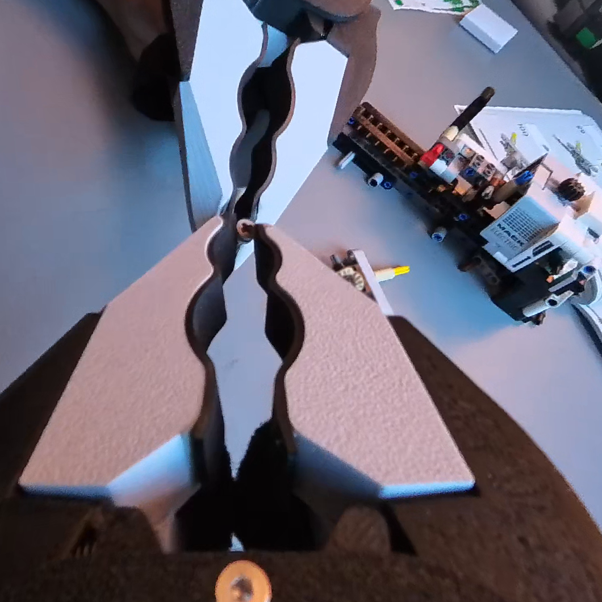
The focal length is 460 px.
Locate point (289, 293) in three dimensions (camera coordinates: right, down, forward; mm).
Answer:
(-3, -2, 103)

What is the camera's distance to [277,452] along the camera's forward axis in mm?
209

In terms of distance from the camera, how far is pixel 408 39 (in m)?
0.42

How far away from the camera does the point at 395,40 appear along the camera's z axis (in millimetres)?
411

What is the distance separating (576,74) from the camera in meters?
0.52

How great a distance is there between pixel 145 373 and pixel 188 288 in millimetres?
26

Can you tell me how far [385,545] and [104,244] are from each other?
0.20 metres

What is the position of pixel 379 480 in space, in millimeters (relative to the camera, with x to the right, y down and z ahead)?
(11, 25, 67)

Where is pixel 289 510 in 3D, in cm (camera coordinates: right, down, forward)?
(-0.6, 8.8, 19.9)

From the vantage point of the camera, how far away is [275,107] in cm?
18.1

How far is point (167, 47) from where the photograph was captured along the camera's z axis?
174mm

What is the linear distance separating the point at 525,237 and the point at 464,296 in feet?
0.17

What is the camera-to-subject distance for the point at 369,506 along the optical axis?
0.217 feet

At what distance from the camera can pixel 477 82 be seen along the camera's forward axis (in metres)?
0.43

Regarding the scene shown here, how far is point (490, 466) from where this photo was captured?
7.1 cm
